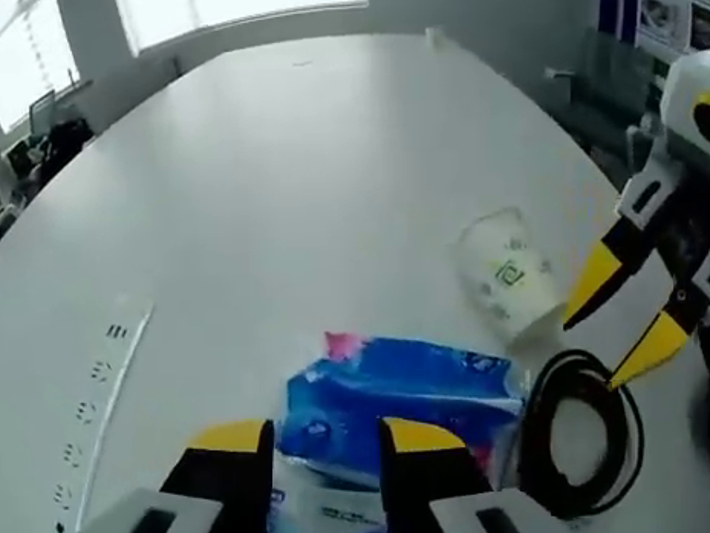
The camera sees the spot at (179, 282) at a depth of 12.5 in.
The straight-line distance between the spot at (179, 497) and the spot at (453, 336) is 8.9 in.
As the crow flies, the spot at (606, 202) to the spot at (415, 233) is 11.4 in.
